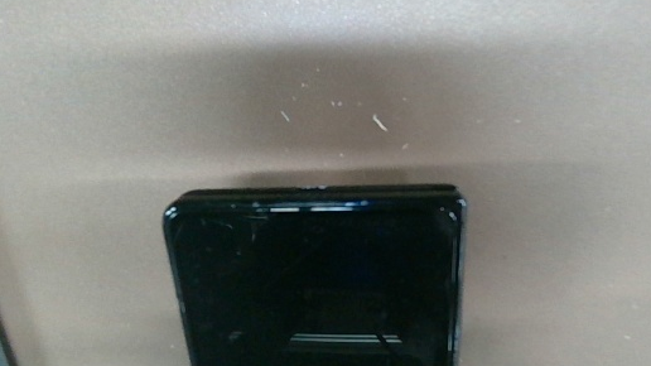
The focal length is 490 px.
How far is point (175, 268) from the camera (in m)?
0.12
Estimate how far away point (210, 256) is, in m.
0.12
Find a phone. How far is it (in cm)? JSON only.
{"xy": [318, 293], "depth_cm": 11.8}
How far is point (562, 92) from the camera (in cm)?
14.3
